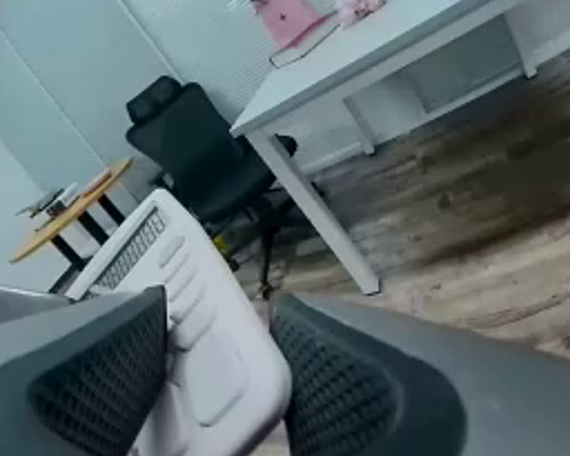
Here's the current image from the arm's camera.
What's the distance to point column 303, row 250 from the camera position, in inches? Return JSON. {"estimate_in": 66.7}
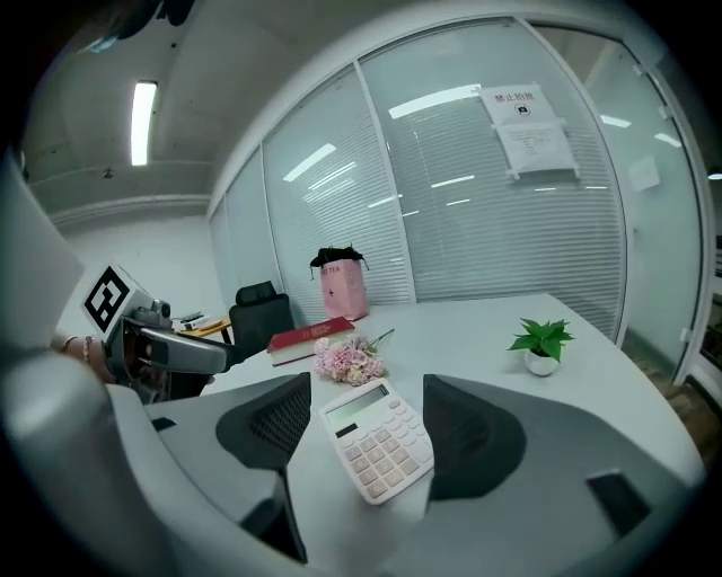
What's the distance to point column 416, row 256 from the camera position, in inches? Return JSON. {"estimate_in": 32.0}
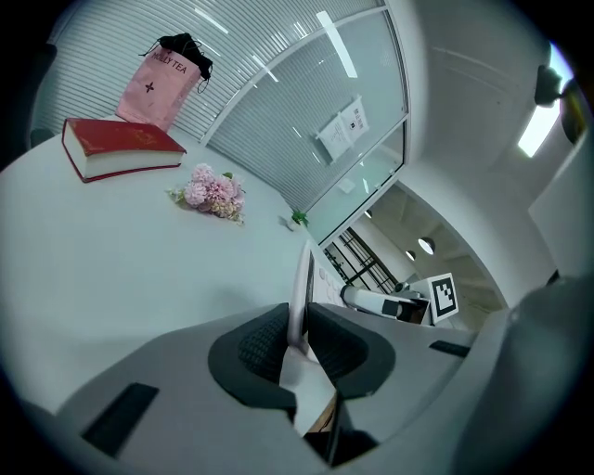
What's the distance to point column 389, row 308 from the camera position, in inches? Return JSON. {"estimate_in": 6.2}
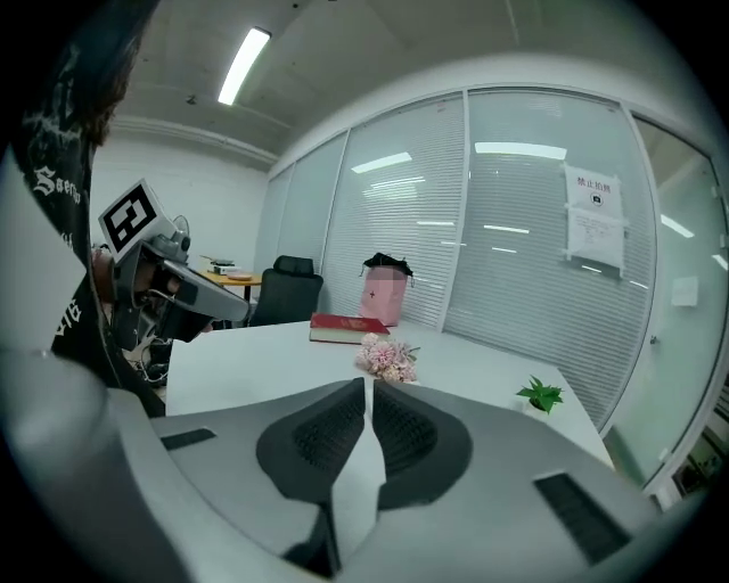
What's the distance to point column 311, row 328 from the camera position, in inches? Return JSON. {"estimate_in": 20.9}
